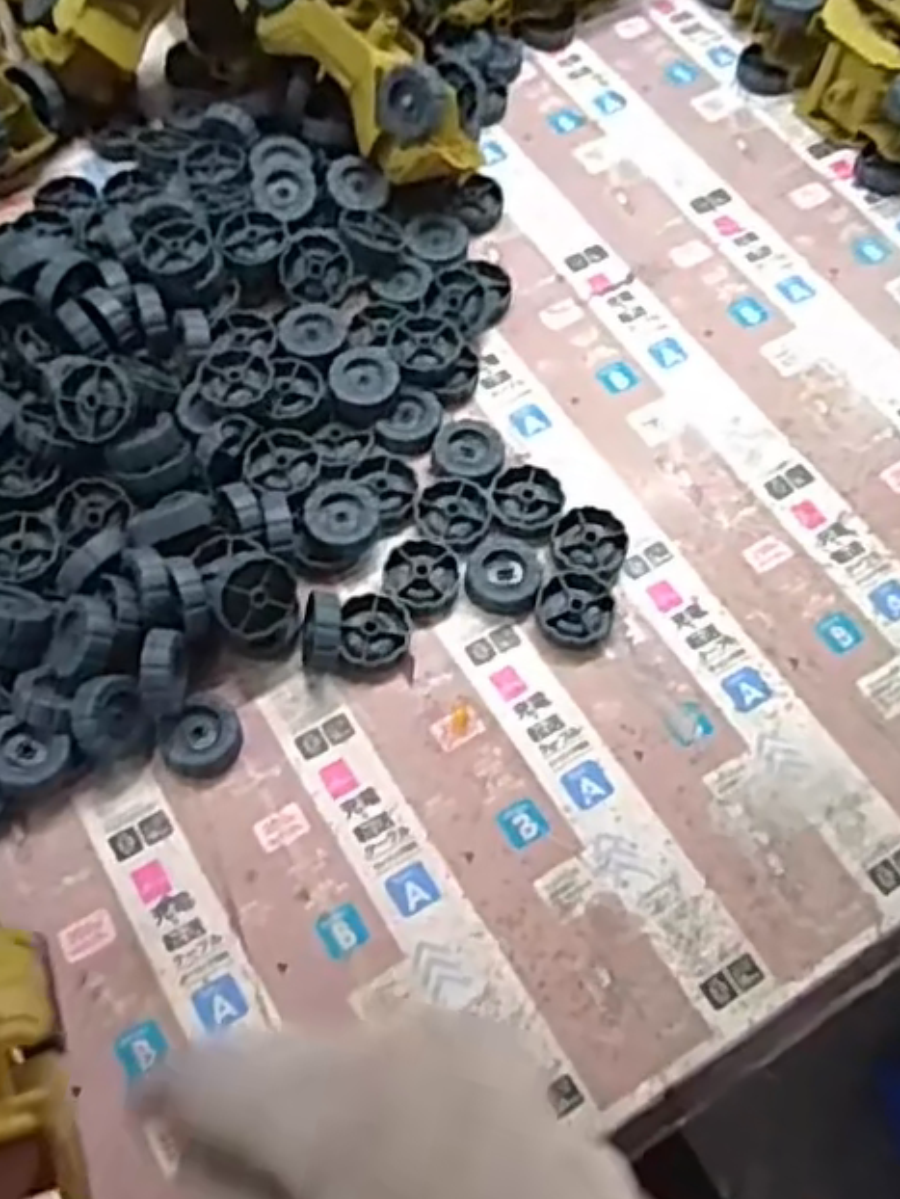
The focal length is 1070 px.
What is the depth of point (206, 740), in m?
0.50
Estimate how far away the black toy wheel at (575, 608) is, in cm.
53.2
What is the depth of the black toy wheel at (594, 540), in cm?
55.0
